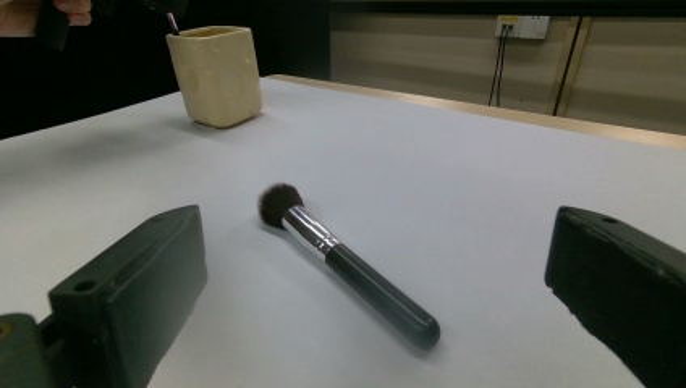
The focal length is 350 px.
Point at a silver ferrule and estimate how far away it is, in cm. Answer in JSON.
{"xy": [308, 230], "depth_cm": 23.3}
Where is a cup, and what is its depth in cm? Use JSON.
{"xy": [211, 50], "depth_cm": 39.1}
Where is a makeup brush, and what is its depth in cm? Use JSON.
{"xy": [283, 214], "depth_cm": 25.2}
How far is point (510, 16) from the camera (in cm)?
126.5
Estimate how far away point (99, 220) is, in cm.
28.5
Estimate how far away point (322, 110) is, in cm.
48.3
